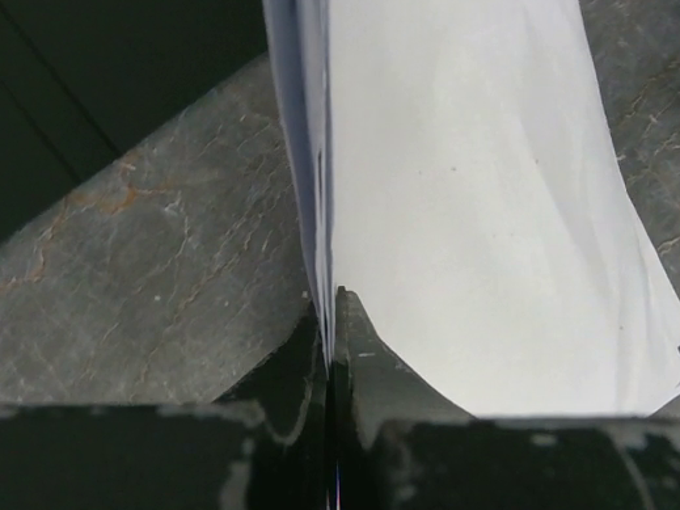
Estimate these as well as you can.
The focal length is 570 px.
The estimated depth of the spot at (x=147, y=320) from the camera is 0.24 metres.
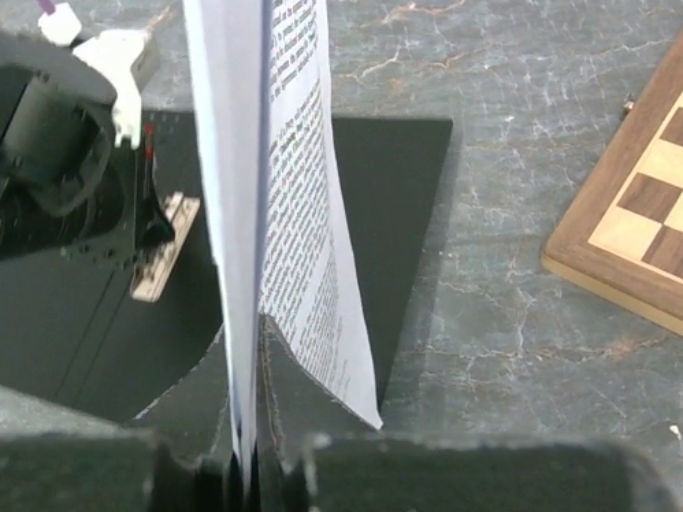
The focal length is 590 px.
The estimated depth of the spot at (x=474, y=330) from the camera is 0.44 metres.
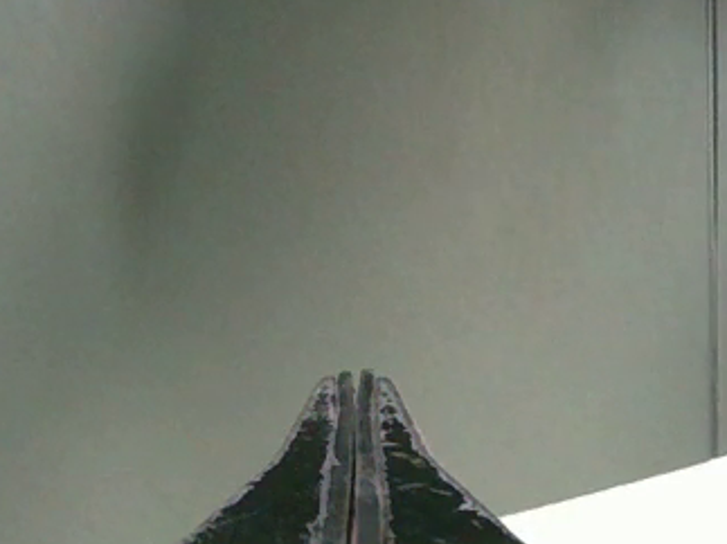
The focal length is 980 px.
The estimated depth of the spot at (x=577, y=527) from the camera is 0.30 metres.
